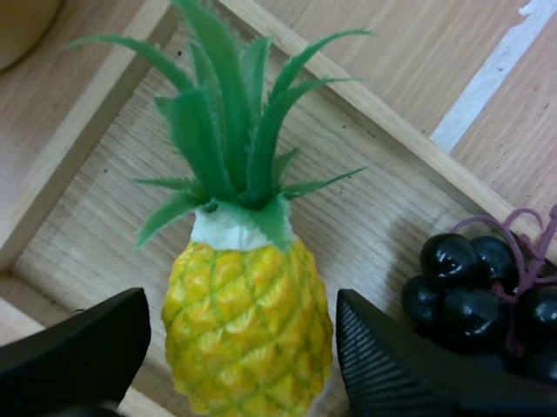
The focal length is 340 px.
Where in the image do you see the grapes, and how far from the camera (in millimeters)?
(487, 294), 118 millimeters

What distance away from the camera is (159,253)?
149 millimetres

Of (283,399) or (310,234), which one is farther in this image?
(310,234)

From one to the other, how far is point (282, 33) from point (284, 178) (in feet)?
0.18

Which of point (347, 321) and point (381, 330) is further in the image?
point (347, 321)

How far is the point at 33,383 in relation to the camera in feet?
0.21

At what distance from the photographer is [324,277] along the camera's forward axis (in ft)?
0.50

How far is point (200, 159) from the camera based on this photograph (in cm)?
9.5

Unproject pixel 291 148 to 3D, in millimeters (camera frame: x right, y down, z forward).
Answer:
(4, -27, 145)

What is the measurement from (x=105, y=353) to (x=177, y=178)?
0.252ft

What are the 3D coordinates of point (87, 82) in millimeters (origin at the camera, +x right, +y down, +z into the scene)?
(-87, -58, 150)

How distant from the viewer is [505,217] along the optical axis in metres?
0.13

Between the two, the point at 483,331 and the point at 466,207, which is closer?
the point at 483,331

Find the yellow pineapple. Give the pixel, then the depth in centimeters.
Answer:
(248, 324), 9.3 centimeters

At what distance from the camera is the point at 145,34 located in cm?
12.7

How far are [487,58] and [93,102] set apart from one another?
16.9 cm

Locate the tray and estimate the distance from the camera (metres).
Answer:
[97, 174], 0.146 metres

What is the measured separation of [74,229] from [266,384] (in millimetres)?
110

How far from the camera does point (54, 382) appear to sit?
0.228 feet

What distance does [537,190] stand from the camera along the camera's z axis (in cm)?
15.7
